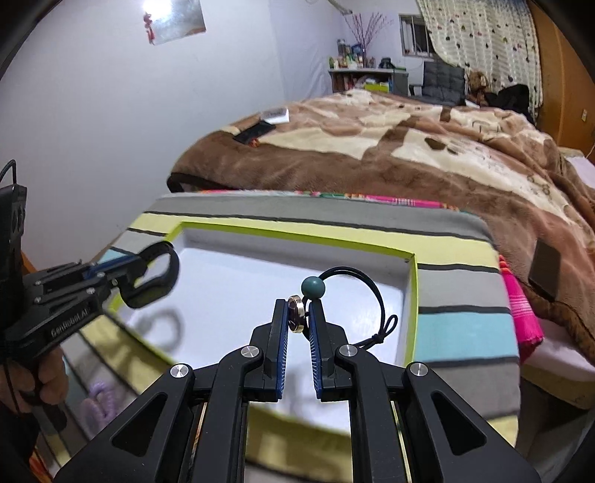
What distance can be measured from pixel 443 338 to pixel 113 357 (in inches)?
12.85

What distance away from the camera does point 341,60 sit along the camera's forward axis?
1.796m

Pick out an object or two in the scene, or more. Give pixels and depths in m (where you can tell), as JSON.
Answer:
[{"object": "gold-rimmed pendant", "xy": [296, 314], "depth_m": 0.115}, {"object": "teal bead", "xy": [313, 287], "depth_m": 0.122}, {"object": "white tray", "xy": [238, 275], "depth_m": 0.235}, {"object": "black cord", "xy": [381, 304]}]

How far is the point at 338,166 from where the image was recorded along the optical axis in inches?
19.75

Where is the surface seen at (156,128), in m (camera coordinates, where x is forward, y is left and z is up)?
(1.080, 0.870, 0.754)

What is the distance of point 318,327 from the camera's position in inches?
3.64

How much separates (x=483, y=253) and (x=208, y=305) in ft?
1.008

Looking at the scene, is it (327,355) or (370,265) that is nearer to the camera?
(327,355)

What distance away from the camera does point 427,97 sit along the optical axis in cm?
150.7

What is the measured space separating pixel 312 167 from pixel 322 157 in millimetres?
80

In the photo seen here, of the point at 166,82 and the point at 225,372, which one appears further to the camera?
the point at 166,82

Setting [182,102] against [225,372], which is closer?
[225,372]

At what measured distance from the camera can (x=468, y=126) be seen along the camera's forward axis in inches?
27.26

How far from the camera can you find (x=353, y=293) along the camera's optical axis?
19.8 cm

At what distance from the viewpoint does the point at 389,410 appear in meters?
0.047

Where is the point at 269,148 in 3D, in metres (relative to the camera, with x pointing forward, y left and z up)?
(0.661, 0.081, 0.315)

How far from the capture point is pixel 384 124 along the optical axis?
68.6 cm

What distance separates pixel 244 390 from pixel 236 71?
72.71 inches
